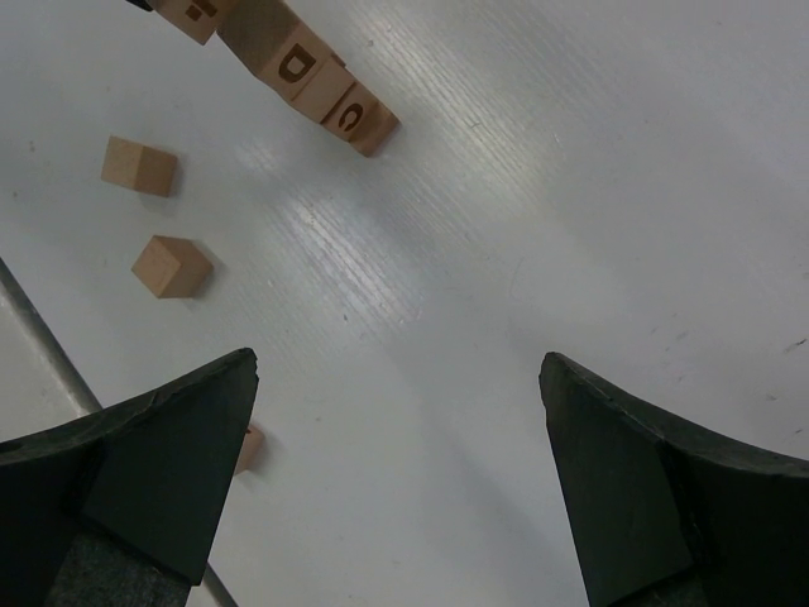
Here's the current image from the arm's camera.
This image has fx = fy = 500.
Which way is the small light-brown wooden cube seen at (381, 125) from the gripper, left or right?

Left, judging by the image.

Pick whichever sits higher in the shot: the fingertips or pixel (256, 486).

The fingertips are higher in the shot.

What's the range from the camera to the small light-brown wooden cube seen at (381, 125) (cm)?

I'd estimate 28.6 cm.

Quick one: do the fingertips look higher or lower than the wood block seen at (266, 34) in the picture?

The fingertips are lower in the picture.

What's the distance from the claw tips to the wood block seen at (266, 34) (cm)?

I estimate 15.1 cm.

